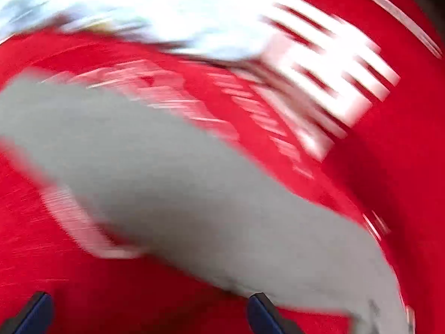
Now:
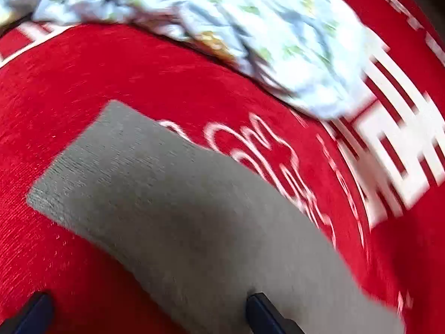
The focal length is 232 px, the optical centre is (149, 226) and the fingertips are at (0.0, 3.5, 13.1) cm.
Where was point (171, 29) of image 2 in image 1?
[69, 25]
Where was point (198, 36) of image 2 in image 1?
[88, 25]
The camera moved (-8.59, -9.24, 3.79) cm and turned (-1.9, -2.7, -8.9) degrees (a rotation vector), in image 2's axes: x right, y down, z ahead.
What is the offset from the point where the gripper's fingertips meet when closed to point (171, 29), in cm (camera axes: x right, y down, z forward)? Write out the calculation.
Match in image 1: (69, 25)
Lens distortion: too large to triangulate
Estimated depth ≈ 17.2 cm
Right of the camera ≈ 2.3 cm
Down from the camera ≈ -20.0 cm
From the fingertips = (right, down, depth) - fingertips = (2.3, -20.0, 17.2) - (0.0, 3.5, 13.1) = (2.3, -23.5, 4.1) cm
Is that point where the fingertips would close? no
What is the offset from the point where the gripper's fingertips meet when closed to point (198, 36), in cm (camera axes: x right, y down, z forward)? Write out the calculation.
Match in image 1: (88, 25)
Lens distortion: too large to triangulate
Estimated depth ≈ 17.4 cm
Right of the camera ≈ 5.0 cm
Down from the camera ≈ -19.4 cm
From the fingertips = (right, down, depth) - fingertips = (5.0, -19.4, 17.4) - (0.0, 3.5, 13.1) = (5.0, -22.9, 4.3) cm
Is that point where the fingertips would close? no
